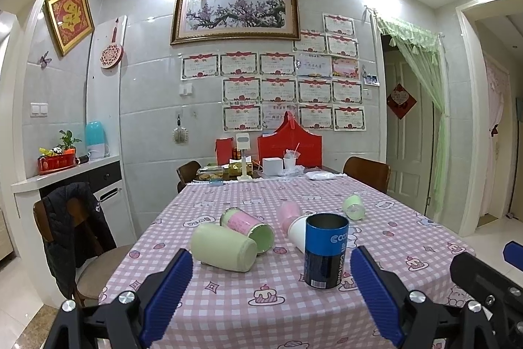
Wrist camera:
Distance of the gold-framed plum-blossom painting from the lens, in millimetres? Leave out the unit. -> 1313
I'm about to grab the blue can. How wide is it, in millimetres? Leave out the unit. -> 61
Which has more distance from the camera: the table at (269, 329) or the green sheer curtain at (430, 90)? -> green sheer curtain
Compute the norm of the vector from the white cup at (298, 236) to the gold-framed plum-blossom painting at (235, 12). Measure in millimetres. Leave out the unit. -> 1705
